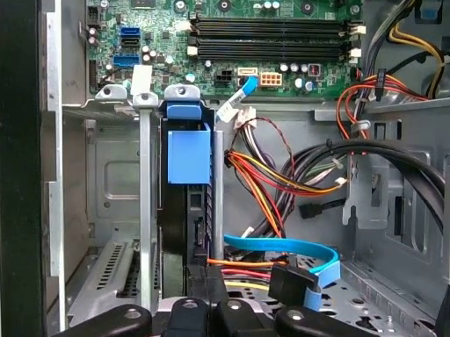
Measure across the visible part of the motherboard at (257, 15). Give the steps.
Physical size ≈ 24.4 cm
Edges: (87, 15), (361, 15)
Size in pixels = 361 − 87 = 274 px
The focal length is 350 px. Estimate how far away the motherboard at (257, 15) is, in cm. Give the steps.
Distance from the camera = focal length × physical size ÷ size in pixels = 350 × 24.4 ÷ 274 = 31.2 cm
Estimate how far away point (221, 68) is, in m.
0.31
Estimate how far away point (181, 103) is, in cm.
17.0
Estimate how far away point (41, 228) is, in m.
0.15
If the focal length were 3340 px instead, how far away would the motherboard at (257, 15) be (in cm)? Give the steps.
Distance from the camera = focal length × physical size ÷ size in pixels = 3340 × 24.4 ÷ 274 = 297.4 cm
